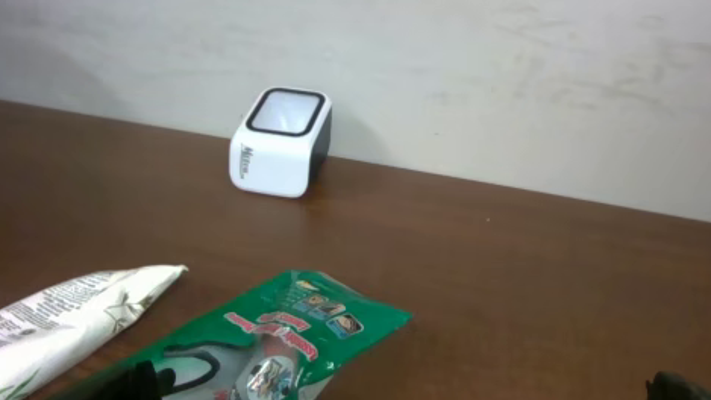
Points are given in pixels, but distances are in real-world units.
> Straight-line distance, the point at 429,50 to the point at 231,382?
~43.1 centimetres
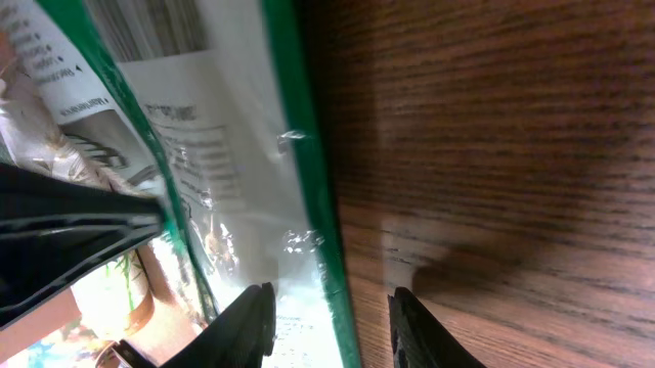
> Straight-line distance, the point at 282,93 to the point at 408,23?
~3.2 centimetres
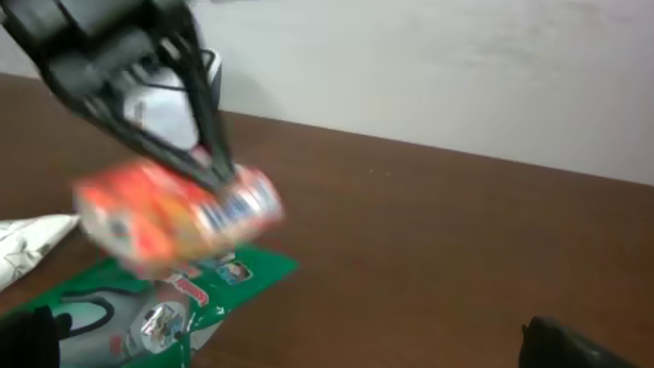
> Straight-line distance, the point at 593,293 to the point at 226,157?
~35.5 centimetres
